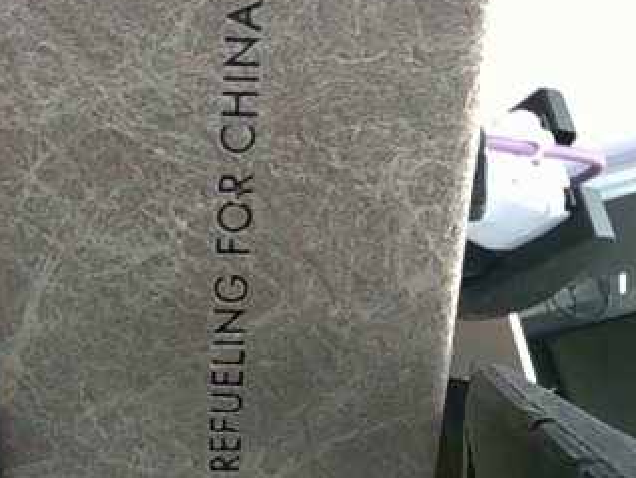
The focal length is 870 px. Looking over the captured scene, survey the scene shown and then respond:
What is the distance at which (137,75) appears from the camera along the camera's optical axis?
0.340 ft

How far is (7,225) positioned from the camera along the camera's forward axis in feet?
0.36

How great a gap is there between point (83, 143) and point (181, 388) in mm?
37

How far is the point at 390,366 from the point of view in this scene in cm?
12.3

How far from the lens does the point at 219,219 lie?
0.11 meters

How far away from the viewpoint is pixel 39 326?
114 mm

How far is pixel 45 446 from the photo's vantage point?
0.394ft

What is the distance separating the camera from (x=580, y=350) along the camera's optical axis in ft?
12.66

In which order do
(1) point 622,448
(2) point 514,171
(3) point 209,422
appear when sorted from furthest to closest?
(2) point 514,171, (3) point 209,422, (1) point 622,448

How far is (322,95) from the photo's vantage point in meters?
0.11

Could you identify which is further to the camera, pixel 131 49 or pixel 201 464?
pixel 201 464

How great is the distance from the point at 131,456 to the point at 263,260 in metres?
0.04

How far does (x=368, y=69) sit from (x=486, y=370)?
52 millimetres

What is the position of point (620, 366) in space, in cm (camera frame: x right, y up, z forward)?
(129.0, -54.8, 379.2)

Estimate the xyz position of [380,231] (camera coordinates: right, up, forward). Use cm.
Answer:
(0.8, 0.1, 11.6)

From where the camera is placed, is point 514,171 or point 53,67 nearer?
point 53,67

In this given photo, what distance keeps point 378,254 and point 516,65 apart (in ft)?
2.74

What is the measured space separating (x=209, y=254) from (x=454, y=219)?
3.3 cm

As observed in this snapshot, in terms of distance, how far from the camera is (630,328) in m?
3.84

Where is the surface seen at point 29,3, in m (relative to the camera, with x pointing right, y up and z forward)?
(-0.034, 0.027, 0.099)

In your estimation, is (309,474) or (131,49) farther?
(309,474)

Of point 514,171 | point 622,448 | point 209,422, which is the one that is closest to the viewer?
point 622,448

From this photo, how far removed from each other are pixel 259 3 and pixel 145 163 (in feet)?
0.08
